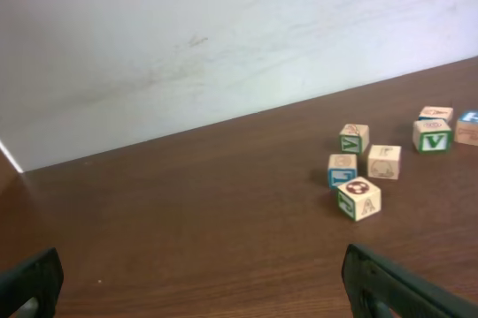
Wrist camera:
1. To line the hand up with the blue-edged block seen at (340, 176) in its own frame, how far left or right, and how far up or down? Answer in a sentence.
The gripper should go 162 mm to the right and 96 mm down.
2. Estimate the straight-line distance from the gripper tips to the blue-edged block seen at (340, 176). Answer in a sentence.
I estimate 295 mm.
